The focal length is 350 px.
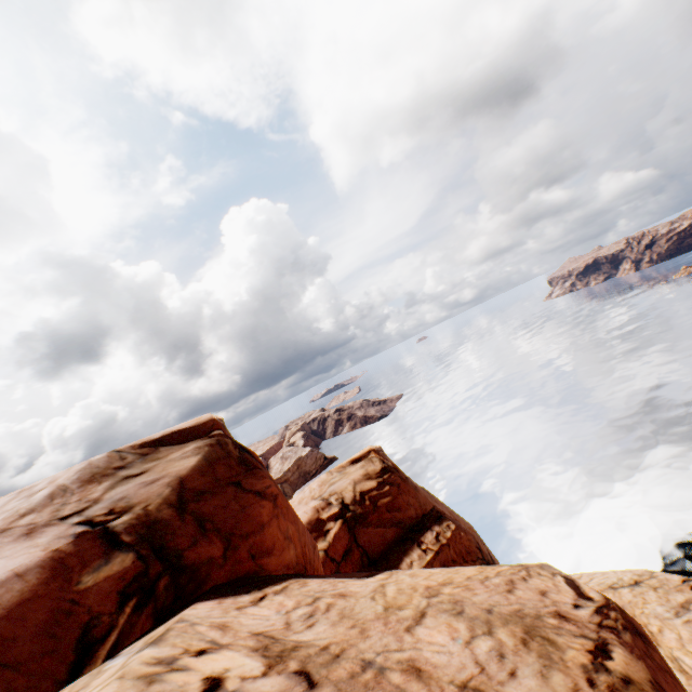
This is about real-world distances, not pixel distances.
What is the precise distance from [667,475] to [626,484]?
13.0 feet

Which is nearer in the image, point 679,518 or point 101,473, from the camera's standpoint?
point 101,473

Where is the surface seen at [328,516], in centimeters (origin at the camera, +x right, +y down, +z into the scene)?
(-114, 1086, 2206)

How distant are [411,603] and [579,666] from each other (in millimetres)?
2433

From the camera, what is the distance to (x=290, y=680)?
4.16 meters

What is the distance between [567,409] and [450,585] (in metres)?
68.8

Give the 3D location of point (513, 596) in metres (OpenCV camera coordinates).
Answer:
(3.12, 4.67, 6.46)

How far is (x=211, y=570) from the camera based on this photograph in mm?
7164

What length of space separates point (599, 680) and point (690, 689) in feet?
29.3

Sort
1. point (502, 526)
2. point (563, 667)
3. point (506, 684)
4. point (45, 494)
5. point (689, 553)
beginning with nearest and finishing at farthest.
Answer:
point (506, 684) → point (563, 667) → point (45, 494) → point (689, 553) → point (502, 526)

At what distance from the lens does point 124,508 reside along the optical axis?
767cm

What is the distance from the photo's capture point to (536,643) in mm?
5156

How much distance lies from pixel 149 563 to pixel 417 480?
64742 mm

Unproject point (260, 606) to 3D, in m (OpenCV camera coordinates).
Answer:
(-1.53, 4.62, 6.15)

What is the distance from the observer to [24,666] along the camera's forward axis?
14.9 feet

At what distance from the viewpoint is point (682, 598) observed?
11.5 metres

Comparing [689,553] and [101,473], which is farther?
[689,553]

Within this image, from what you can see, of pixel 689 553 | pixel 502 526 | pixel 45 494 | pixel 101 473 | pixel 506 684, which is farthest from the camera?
pixel 502 526

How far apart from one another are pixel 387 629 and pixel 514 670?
1.74 meters

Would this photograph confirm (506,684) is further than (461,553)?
No

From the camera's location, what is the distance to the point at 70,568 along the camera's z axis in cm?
587

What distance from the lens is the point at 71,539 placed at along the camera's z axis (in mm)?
6641

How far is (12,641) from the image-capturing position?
4.71 metres
